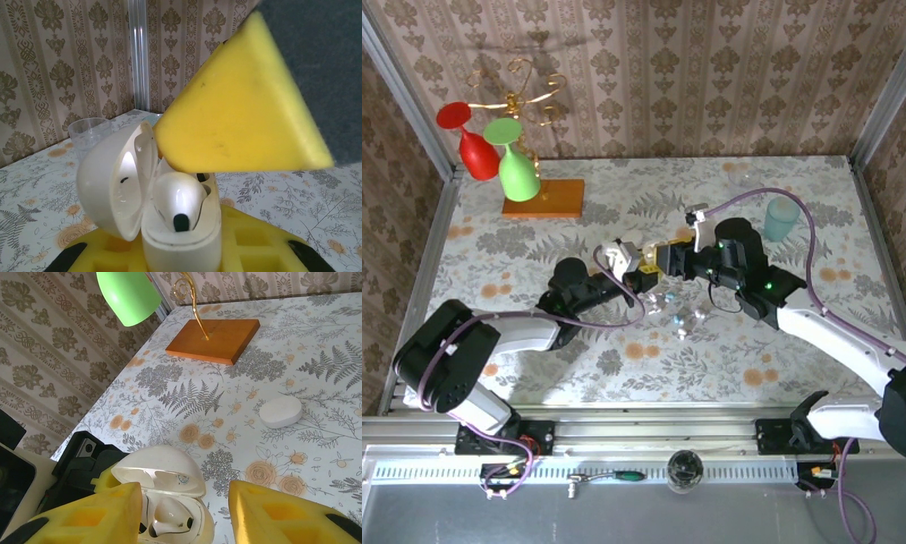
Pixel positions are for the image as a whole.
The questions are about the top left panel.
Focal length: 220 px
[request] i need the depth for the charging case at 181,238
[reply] approximately 4.9 cm
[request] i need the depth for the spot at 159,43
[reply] approximately 72.5 cm
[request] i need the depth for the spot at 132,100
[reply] approximately 80.8 cm
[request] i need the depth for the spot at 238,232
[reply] approximately 6.7 cm
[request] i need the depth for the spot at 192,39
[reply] approximately 67.0 cm
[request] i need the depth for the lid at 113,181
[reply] approximately 4.9 cm
